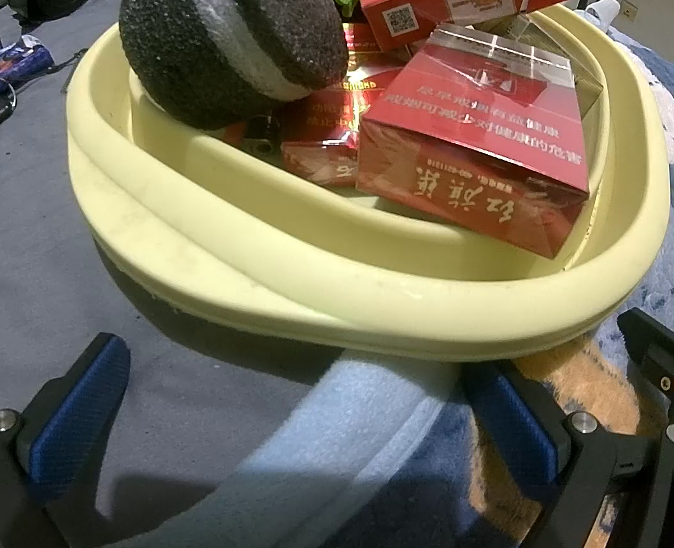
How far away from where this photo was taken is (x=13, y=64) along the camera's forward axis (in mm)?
156

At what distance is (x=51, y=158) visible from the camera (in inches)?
5.44

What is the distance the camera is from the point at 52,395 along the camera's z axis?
0.225 ft

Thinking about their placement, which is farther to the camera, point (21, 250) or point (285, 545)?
point (21, 250)

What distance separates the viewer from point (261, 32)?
0.255ft

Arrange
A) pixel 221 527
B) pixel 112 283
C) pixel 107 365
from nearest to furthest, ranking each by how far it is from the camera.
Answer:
pixel 221 527 < pixel 107 365 < pixel 112 283

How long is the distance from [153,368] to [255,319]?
0.045m

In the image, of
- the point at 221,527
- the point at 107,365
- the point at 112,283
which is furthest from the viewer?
the point at 112,283

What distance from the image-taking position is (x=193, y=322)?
0.110 meters

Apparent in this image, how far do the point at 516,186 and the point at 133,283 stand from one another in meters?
0.112

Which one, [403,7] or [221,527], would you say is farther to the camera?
[403,7]

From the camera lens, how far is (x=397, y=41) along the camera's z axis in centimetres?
13.2

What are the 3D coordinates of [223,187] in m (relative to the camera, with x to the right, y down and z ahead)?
(-0.031, -0.023, 0.102)

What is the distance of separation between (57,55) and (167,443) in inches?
9.95

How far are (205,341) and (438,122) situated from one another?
8.4cm

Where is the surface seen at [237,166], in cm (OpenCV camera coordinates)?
(-2.5, -2.8, 9.7)

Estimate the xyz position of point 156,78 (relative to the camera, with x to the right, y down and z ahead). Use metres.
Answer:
(-0.048, -0.052, 0.089)

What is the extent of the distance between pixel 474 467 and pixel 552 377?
35 mm

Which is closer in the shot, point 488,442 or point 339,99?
point 488,442

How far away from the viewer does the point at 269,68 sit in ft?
0.283

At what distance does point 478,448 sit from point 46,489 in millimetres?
104

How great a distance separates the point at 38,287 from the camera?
4.26 inches

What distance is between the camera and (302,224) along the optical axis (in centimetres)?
9.5
